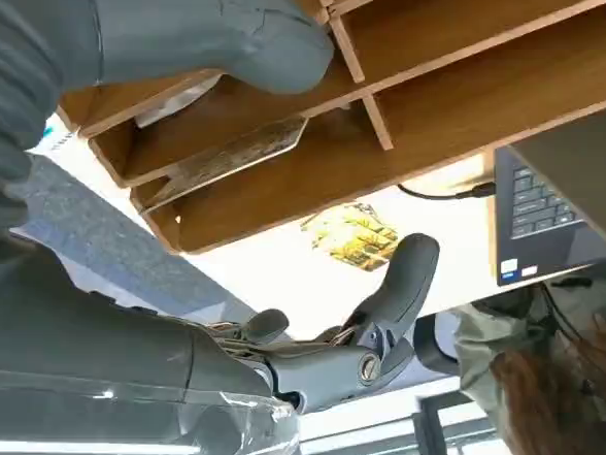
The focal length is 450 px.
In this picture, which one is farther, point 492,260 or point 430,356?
point 430,356

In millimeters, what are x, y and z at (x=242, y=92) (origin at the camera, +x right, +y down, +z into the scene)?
(-23, -53, 179)

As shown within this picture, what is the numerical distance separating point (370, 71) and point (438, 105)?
1.38 inches

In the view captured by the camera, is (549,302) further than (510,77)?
Yes

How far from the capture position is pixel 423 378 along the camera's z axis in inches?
117.71

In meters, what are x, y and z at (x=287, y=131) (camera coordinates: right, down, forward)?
(-0.005, -0.032, 0.150)

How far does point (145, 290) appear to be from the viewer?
1902 millimetres

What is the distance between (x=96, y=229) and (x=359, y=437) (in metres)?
2.963

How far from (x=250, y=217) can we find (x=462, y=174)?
0.243 meters

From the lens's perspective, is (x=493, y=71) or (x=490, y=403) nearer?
(x=493, y=71)

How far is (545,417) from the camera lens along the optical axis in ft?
2.043

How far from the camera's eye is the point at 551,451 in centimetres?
59.4

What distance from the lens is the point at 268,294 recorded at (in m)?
0.498

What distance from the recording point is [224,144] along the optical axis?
16.7cm

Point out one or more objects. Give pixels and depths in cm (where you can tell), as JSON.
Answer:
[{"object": "wooden divided box", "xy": [513, 76], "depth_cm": 16.4}, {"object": "flat card", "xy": [226, 159]}]

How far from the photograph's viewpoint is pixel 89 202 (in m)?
1.474

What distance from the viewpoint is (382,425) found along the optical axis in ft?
11.764

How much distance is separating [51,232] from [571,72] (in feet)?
5.599
